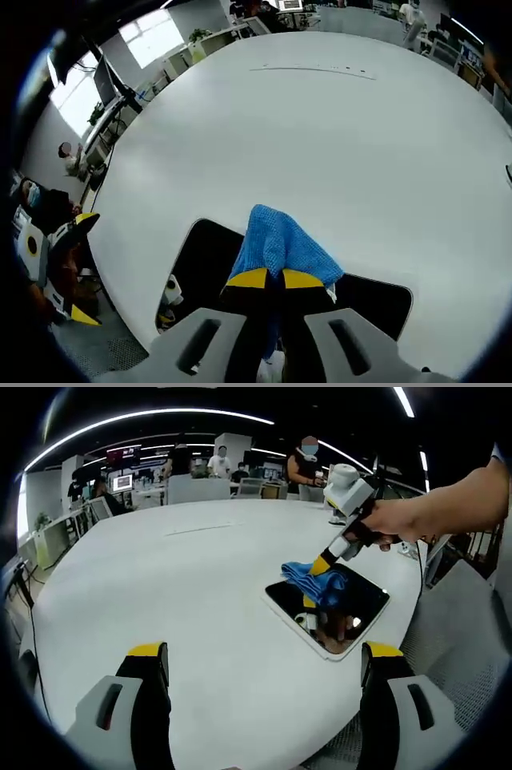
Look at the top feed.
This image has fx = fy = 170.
what is distance of the blue cleaning cloth @ <279, 243> to the camera
(in cm) Number only. 11.8
what is distance of pixel <296, 229> to the camera
(in cm) Number only. 12.7
Range to pixel <370, 93>, in cm? Number only. 20.9
How far are pixel <296, 229> and pixel <370, 93> from each other, in cm? Number only. 27.0
How far do you reckon pixel <322, 234> is from the blue cleaning cloth @ <279, 243>, in cm? Number only. 4.5
Where along the depth axis is pixel <213, 104>, counting from the camera, in cm? Number only. 28.9
